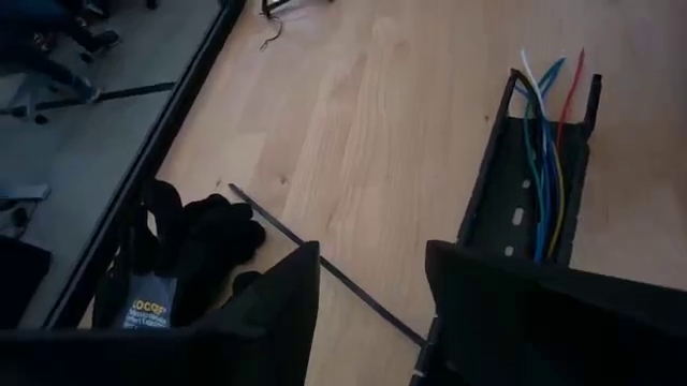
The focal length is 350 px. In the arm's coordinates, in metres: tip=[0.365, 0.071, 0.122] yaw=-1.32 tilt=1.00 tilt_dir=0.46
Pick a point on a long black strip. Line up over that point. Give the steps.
Long black strip: pixel (354, 287)
Where the gripper would land: (427, 342)
Offset right in the image ~ -0.044 m
Offset up in the image ~ 0.038 m
Image right, in the arm's axes = (cos(yaw), sin(yaw)) = (cos(-1.32), sin(-1.32)) = (0.248, -0.969)
Image up, in the arm's axes = (-sin(yaw), cos(yaw)) = (0.969, 0.248)
Move = offset right * image right + offset up * image up = -0.044 * (0.248, -0.969) + 0.038 * (0.969, 0.248) = (0.026, 0.052) m
Goal = tip + move = (0.365, 0.071) + (0.026, 0.052) = (0.391, 0.123) m
Distance to move = sqrt(0.026**2 + 0.052**2) = 0.058 m
Lined up before the move (within 0.02 m)? 0.058 >= 0.02, so no
